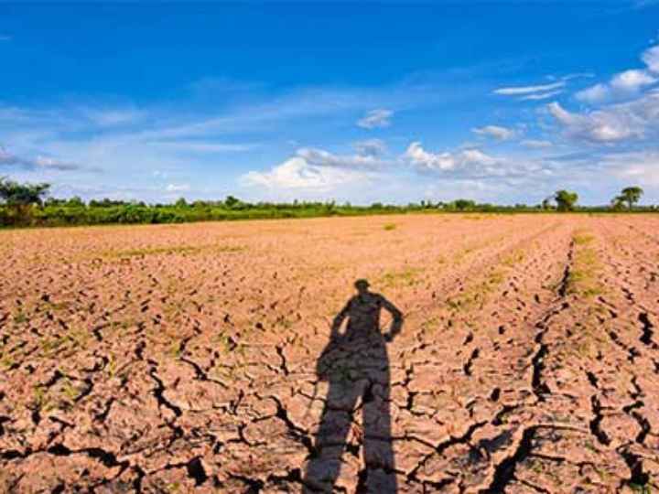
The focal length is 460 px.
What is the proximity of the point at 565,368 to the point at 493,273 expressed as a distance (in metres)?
5.84

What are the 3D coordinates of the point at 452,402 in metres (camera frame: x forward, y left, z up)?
(3.74, -0.99, -1.25)

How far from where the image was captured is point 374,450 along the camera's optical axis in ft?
10.0

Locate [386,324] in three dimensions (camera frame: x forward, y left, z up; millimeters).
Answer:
(6047, -745, -1007)

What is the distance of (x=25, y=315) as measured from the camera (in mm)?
6461

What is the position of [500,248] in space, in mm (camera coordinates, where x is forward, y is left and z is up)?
(15492, -5695, -46)

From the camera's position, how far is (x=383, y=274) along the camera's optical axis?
10039 millimetres

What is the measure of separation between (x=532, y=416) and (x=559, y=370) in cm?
101

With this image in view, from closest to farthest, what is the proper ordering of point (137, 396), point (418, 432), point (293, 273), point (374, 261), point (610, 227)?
point (418, 432)
point (137, 396)
point (293, 273)
point (374, 261)
point (610, 227)

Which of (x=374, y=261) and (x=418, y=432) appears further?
(x=374, y=261)

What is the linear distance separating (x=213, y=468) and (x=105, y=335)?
130 inches

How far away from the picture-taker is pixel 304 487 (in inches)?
106

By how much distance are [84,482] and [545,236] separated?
69.9 ft

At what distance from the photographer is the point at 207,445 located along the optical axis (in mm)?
3127

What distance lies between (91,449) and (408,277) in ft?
24.2

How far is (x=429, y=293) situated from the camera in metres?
8.03

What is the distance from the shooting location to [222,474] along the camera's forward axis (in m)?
2.82

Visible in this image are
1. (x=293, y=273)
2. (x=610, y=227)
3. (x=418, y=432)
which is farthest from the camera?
(x=610, y=227)

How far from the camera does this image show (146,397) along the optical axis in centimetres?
385

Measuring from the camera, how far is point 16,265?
11.4 metres

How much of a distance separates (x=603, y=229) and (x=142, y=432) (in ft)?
95.2

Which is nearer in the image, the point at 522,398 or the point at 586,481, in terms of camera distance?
the point at 586,481

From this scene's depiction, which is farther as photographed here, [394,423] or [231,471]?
[394,423]
